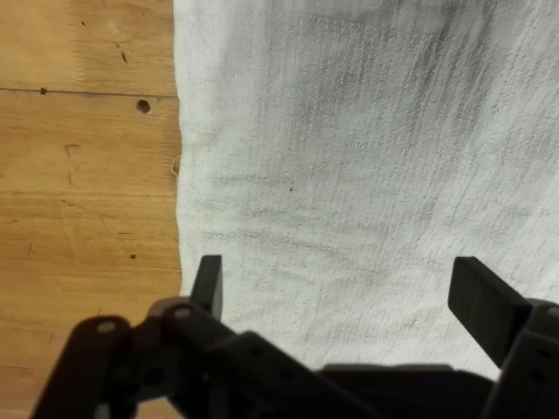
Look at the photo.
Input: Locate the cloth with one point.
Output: (349,145)
